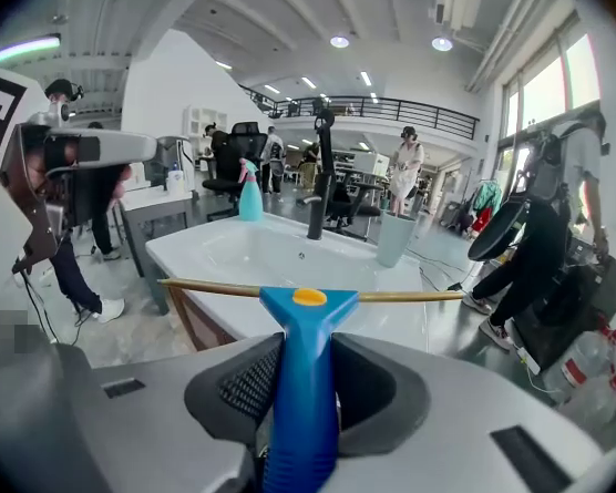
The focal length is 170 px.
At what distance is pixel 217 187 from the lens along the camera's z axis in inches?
57.87

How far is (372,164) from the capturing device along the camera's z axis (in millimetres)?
1877

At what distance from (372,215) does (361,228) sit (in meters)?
0.79

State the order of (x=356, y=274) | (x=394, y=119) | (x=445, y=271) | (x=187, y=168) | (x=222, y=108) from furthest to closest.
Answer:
(x=394, y=119), (x=222, y=108), (x=187, y=168), (x=445, y=271), (x=356, y=274)

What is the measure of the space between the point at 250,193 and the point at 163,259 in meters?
0.35

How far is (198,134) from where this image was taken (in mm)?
2899

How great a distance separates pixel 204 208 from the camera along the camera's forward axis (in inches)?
94.80

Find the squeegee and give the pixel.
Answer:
(309, 303)

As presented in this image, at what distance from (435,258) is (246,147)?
2.68 m

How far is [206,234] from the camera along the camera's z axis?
0.43 meters

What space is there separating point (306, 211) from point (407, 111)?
5048mm

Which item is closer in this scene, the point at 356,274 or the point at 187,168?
the point at 356,274

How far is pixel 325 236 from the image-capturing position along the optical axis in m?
0.51

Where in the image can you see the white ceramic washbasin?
(249, 256)

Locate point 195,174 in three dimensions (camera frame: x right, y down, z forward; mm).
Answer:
(-2306, -1494, 2937)

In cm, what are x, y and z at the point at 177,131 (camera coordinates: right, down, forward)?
(-273.0, -244.7, 261.3)

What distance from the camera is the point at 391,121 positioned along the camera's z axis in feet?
14.50

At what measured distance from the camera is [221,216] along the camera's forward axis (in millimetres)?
1942

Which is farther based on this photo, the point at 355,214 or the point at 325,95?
the point at 325,95
